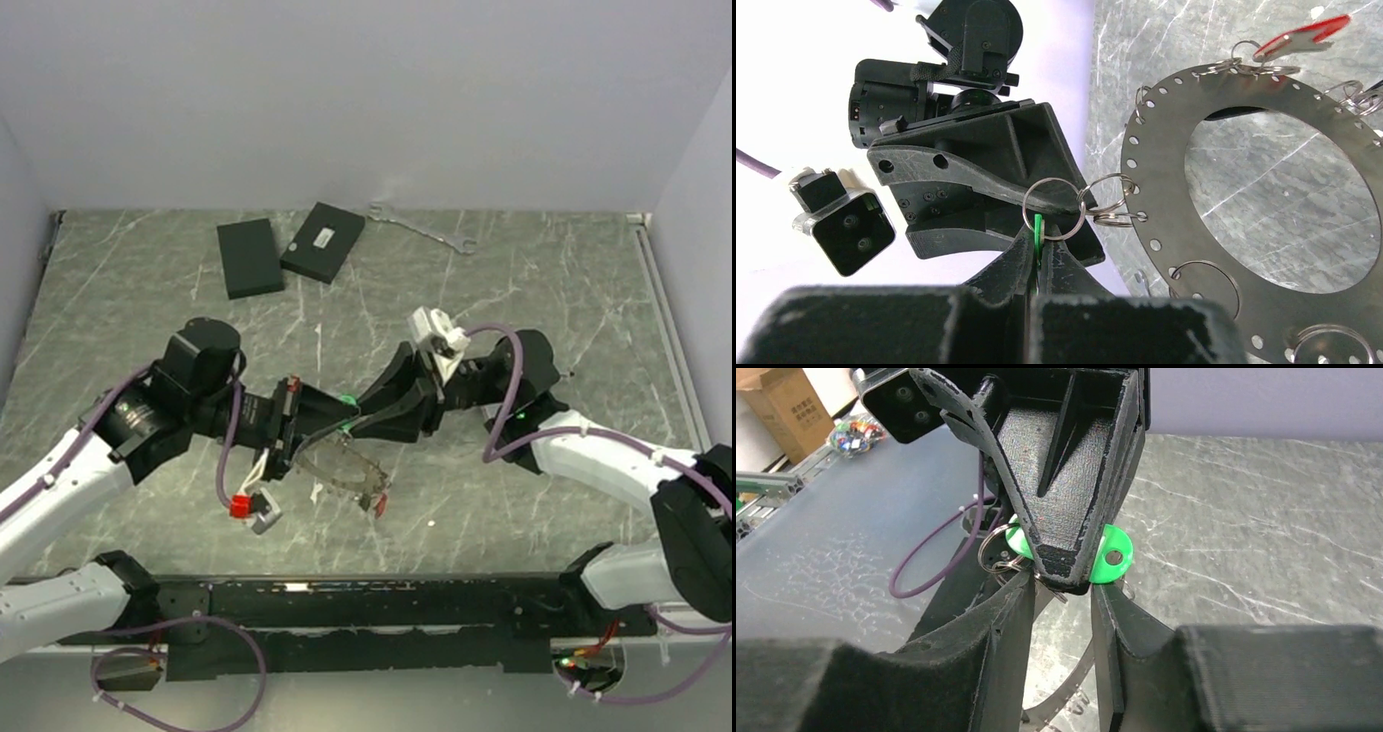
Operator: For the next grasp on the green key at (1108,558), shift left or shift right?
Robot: right
